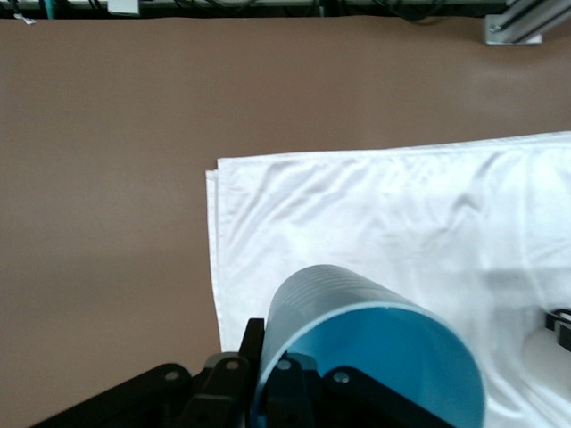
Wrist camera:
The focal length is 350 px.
- How do the point at x=381, y=78 and the blue cup at x=357, y=330 compare, which is closer to the camera?
- the blue cup at x=357, y=330
- Determine the distance from the blue cup at x=357, y=330 to the point at x=381, y=78. Roughly is fine.
- 0.40 m
- Which of these two is further from the camera: the point at x=20, y=185, the point at x=377, y=403?
- the point at x=20, y=185
- depth from camera for the point at x=395, y=120
Roughly is fine.
- 0.49 m
- Camera distance of the point at x=117, y=142? Roughly is fine.
- 0.46 m
- What's the distance from my viewpoint to the point at x=503, y=303? Roughly is fine.
- 0.51 m
- What depth would a depth sensor at the camera report for the point at x=138, y=186? Roughly is fine.
- 0.47 m
